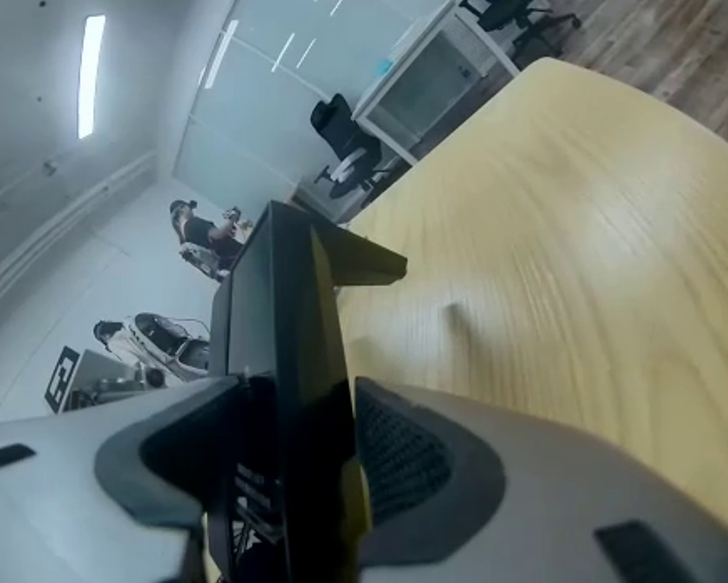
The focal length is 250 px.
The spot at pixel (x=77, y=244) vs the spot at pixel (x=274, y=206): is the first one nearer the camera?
no
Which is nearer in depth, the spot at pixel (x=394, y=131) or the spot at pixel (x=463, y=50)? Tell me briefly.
The spot at pixel (x=463, y=50) is in front.
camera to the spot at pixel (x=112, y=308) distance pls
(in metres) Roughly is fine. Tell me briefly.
About 2.0 metres.
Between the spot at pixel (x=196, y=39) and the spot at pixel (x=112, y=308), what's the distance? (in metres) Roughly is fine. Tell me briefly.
Best guess: 3.2 metres.
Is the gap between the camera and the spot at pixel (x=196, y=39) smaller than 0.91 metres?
no
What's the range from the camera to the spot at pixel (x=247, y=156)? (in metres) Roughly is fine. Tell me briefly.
Approximately 2.6 metres.
